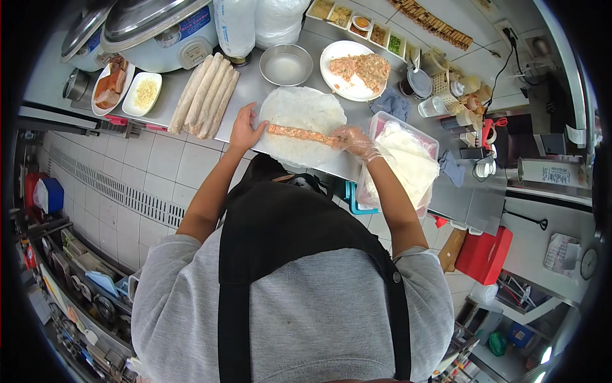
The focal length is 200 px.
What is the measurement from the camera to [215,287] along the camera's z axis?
6.30 inches

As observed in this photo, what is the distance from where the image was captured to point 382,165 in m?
0.458

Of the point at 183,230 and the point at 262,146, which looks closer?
the point at 183,230

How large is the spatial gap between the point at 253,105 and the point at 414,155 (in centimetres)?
52.6

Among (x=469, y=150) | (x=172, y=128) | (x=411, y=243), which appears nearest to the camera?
(x=411, y=243)

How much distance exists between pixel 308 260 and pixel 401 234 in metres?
0.248

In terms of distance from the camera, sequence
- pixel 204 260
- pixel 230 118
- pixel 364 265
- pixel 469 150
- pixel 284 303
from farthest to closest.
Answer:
pixel 469 150 > pixel 230 118 > pixel 364 265 > pixel 204 260 > pixel 284 303

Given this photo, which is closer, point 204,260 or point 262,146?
point 204,260

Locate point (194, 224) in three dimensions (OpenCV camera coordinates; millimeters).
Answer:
(-213, 60, 314)

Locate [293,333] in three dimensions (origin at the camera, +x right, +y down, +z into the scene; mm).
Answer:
(-14, 119, 133)

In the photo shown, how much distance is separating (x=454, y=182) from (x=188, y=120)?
0.990 m

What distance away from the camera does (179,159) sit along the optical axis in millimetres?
1151

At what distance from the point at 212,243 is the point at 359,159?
0.423 meters

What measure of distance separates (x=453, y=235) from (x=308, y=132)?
2193 millimetres

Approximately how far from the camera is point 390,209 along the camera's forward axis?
0.404 metres

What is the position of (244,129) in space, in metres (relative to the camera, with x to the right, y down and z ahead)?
(-0.163, -0.156, 0.456)

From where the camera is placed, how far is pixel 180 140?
1.138 m

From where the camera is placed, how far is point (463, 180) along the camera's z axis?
695 millimetres

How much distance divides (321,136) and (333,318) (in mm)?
474

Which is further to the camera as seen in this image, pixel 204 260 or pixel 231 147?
pixel 231 147

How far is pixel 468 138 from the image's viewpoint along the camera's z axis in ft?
2.106

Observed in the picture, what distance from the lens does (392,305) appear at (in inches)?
7.30

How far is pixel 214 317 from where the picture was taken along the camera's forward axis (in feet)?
0.440
